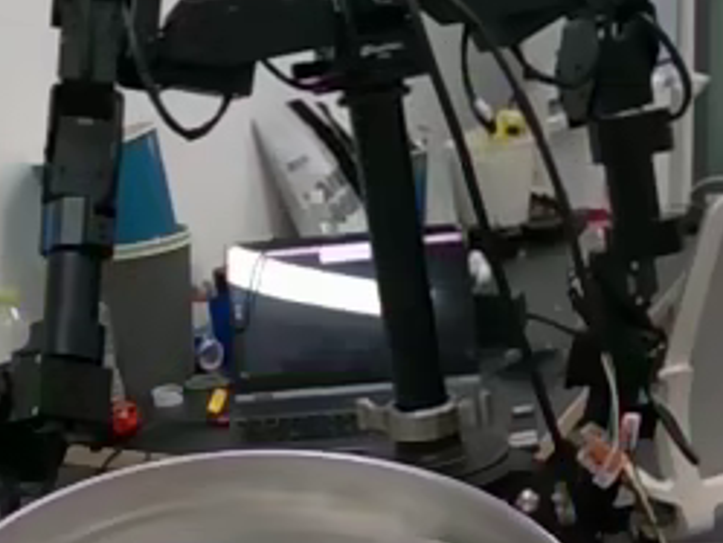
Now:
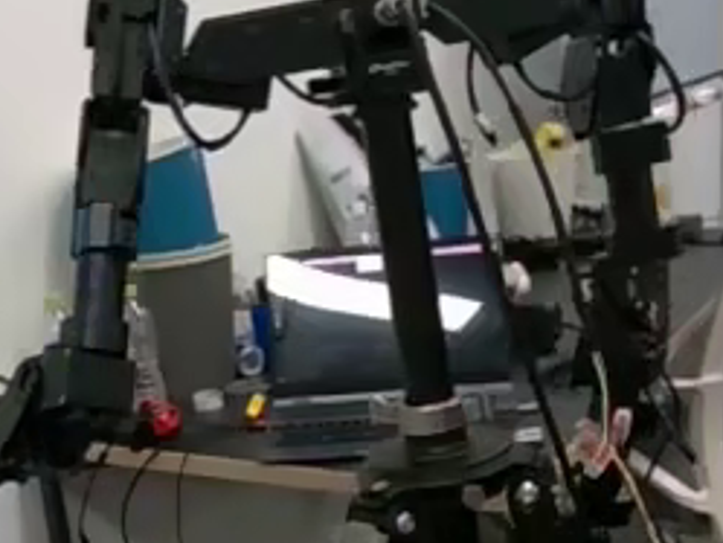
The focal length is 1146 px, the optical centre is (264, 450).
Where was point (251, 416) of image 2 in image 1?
[213, 412]
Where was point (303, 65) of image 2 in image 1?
[287, 47]
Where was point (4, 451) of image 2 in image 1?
out of view
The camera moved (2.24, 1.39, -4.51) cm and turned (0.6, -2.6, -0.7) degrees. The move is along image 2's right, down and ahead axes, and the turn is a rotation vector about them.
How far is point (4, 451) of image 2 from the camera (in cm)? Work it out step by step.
Same point in image 1: out of view, so can't triangulate
Depth ≈ 68.5 cm
